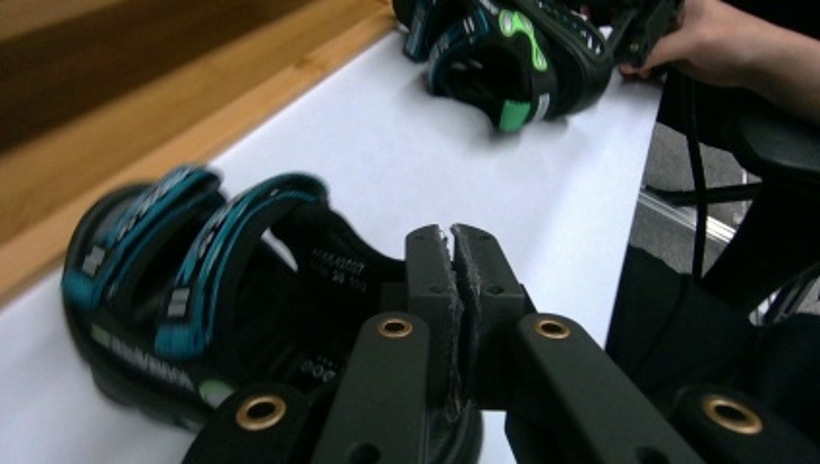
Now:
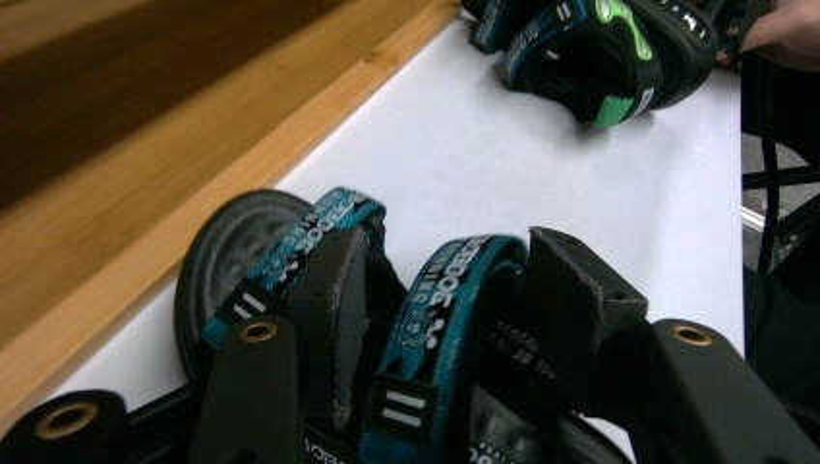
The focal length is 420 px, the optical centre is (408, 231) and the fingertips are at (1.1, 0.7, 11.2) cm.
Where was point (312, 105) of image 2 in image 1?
[238, 104]
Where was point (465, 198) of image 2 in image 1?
[369, 189]
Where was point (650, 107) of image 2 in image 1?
[556, 112]
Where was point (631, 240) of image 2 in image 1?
[522, 232]
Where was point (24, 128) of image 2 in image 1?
out of view
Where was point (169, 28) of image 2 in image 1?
[115, 33]
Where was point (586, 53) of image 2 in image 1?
[502, 63]
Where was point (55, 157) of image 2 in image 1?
out of view
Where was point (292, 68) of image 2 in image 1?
[226, 72]
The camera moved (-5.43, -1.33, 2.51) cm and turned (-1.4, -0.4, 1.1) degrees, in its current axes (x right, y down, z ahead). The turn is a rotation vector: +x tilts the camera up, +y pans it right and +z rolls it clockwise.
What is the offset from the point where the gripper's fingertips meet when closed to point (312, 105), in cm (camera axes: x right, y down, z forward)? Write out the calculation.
Match in image 1: (238, 104)
Lens distortion: small
Corrected for the turn = (238, 104) rotated by (1.4, 0.4, -1.1) degrees = (238, 96)
Disparity in x = 238 - 312 = -74 px
Pixels from centre = 238 - 408 = -170 px
Depth = (focal length * move right - pixels from centre * move ahead) / disparity = (420 * (-5.43) - (-170) * 2.51) / (-74) = (-2280.6 - (-426.7)) / (-74) = -1853.9 / (-74) = 25.1 cm
Right of the camera = (x - centre x) * depth / focal length = (312 - 408) * 25.1 / 420 = -5.7 cm
Down from the camera = (y - centre y) * depth / focal length = (105 - 231) * 25.1 / 420 = -7.5 cm
From the fingertips = (right, down, depth) - fingertips = (-5.7, -7.5, 25.1) - (1.1, 0.7, 11.2) = (-6.8, -8.2, 13.9) cm
Would the fingertips close on that exact spot? no
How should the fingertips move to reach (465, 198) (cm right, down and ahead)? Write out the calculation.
Match in image 1: (369, 189)
Lens distortion: small
Corrected for the turn = (369, 189) rotated by (1.4, 0.4, -1.1) degrees = (371, 179)
Disparity in x = 371 - 465 = -94 px
Pixels from centre = 371 - 408 = -37 px
Depth = (focal length * move right - pixels from centre * move ahead) / disparity = (420 * (-5.43) - (-37) * 2.51) / (-94) = (-2280.6 - (-92.87)) / (-94) = -2187.73 / (-94) = 23.3 cm
Right of the camera = (x - centre x) * depth / focal length = (465 - 408) * 23.3 / 420 = 3.2 cm
Down from the camera = (y - centre y) * depth / focal length = (198 - 231) * 23.3 / 420 = -1.8 cm
From the fingertips = (right, down, depth) - fingertips = (3.2, -1.8, 23.3) - (1.1, 0.7, 11.2) = (2.1, -2.5, 12.1) cm
Would the fingertips close on that exact spot? no
